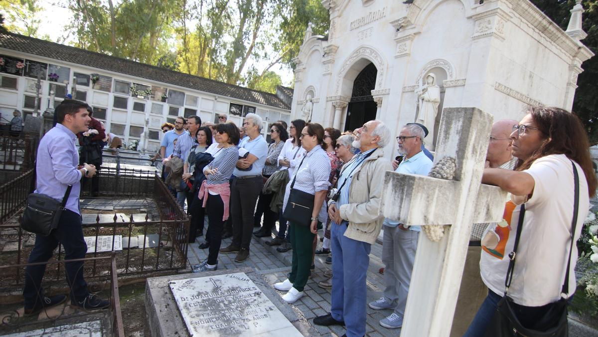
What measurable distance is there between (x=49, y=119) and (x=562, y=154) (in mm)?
9736

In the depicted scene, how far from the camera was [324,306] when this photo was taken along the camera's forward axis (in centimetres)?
332

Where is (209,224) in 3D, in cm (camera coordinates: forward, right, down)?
(402, -115, 71)

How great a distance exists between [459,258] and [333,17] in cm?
1107

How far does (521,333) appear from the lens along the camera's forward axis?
1.45m

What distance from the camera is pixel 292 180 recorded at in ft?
11.8

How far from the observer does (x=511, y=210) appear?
62.8 inches

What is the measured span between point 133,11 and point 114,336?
2218cm

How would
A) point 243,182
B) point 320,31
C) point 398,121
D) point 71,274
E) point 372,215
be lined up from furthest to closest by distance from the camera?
point 320,31
point 398,121
point 243,182
point 71,274
point 372,215

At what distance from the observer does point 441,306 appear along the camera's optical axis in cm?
125

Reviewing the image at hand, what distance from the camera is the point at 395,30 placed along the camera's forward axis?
8.38m

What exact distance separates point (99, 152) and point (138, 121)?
30.8 feet

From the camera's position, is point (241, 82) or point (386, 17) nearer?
point (386, 17)

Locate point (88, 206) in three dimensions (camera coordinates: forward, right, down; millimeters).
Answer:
(6086, -4067, 743)

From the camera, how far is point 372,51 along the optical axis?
912cm

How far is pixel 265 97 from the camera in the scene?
742 inches

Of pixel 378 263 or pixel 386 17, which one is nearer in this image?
pixel 378 263

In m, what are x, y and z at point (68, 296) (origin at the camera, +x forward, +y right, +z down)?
(3.13, -2.30, 1.27)

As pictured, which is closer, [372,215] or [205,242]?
[372,215]

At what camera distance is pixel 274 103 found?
60.1 ft

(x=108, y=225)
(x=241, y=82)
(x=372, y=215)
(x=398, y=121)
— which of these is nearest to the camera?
(x=372, y=215)

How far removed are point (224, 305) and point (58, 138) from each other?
2.06 metres

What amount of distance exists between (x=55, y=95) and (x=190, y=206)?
12586 mm
